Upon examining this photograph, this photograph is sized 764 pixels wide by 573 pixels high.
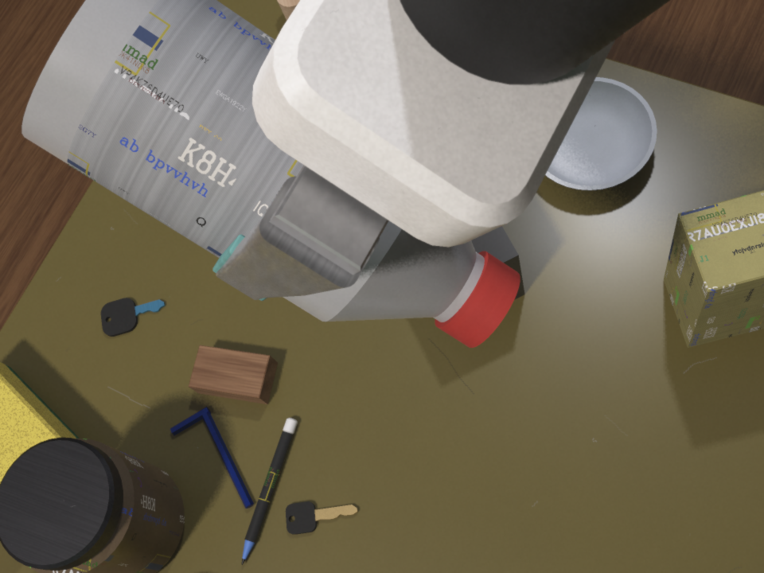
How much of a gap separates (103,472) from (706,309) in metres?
0.34

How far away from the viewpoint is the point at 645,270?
596 mm

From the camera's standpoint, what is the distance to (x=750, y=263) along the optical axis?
48.3cm

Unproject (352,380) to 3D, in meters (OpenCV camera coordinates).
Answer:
(-0.019, 0.060, 0.608)

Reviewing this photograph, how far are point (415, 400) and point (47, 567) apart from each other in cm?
23.1

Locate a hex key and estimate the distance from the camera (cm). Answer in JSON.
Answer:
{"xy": [220, 449], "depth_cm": 60.3}

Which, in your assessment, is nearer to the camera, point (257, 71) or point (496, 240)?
point (257, 71)

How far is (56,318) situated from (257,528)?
0.704 ft

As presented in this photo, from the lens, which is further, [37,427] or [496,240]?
[37,427]

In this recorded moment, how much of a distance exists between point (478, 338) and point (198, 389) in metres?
0.34

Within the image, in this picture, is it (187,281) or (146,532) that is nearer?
(146,532)

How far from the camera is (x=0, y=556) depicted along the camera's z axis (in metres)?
0.61

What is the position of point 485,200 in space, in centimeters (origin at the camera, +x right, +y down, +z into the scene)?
(1.7, -1.4, 15.7)

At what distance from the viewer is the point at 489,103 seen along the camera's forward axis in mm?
160

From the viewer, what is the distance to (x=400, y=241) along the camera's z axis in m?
0.28

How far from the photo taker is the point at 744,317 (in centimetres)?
53.8

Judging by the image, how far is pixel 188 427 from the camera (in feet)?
2.03

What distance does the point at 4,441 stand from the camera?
0.60 meters
